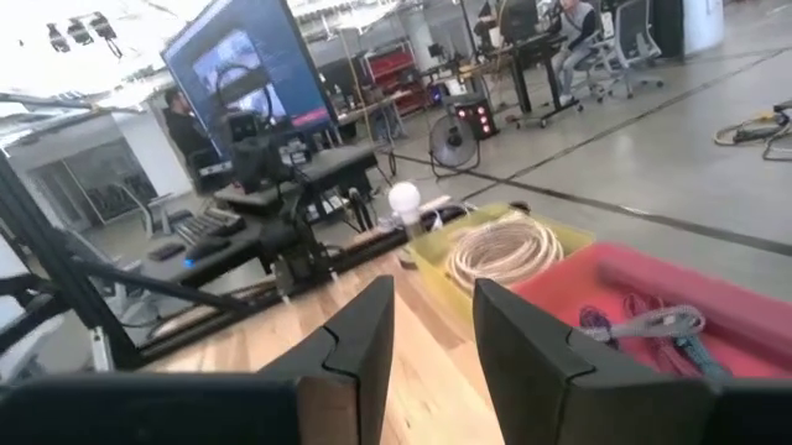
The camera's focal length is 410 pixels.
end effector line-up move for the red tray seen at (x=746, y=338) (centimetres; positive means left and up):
-30.6, -16.8
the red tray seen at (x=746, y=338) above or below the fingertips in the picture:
below
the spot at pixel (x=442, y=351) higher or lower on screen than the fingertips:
lower
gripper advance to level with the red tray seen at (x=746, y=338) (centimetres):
21.2
